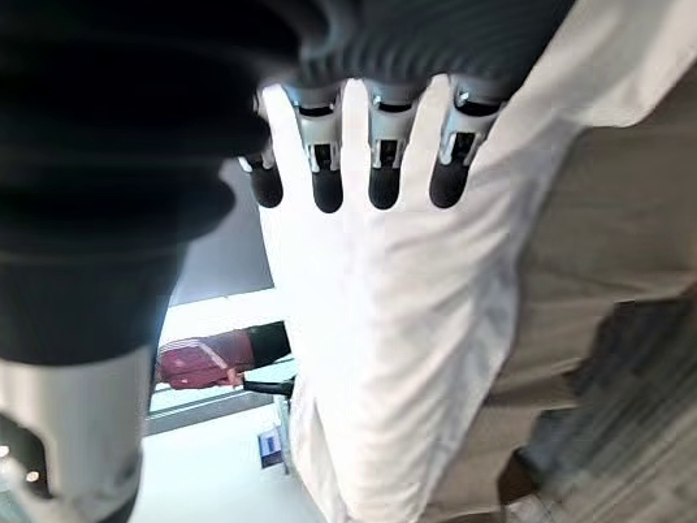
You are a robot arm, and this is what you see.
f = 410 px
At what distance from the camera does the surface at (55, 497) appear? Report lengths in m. 0.064 m, roughly.
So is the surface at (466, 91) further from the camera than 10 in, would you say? No
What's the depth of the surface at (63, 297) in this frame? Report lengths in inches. About 2.1 in.
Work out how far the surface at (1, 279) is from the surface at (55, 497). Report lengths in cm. It's about 4.0 cm.
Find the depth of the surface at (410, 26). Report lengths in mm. Approximately 76 mm.
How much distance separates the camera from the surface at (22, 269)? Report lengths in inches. The depth is 2.0 in.
